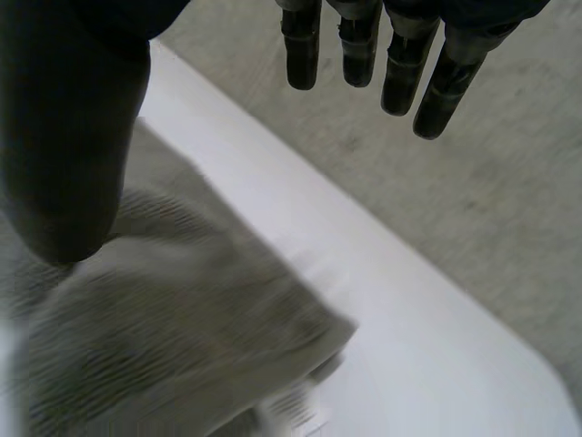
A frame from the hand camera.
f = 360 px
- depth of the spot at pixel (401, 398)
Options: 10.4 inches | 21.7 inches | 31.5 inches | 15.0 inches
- 10.4 inches
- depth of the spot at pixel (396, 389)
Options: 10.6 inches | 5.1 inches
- 10.6 inches
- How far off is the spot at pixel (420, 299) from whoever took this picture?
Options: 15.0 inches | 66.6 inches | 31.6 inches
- 15.0 inches
